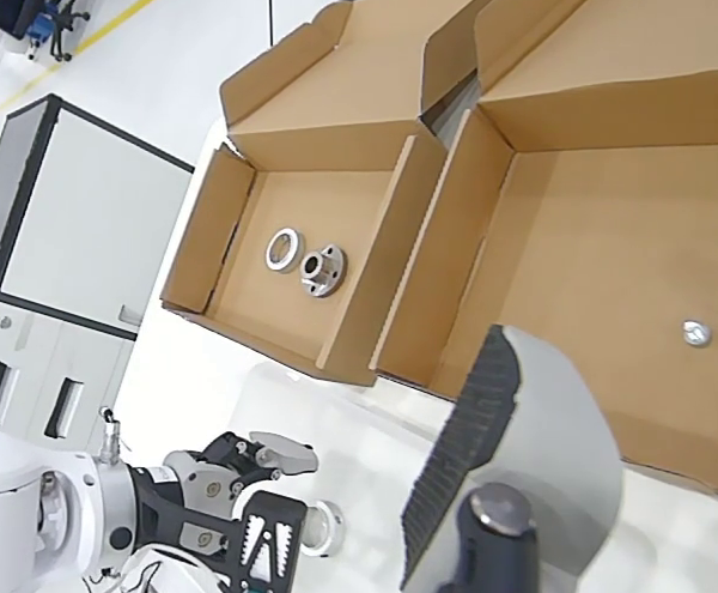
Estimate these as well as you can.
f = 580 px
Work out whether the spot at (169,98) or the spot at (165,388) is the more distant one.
the spot at (169,98)
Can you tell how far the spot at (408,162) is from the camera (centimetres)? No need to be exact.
50 cm
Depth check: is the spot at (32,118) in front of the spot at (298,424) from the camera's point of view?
no
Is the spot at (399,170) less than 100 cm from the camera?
yes
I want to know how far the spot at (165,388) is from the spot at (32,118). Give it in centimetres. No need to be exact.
57 cm
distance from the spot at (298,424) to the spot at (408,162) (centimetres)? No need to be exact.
26 cm
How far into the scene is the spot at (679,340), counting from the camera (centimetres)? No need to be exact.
39 cm
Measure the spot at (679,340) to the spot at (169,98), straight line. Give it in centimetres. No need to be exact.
274 cm
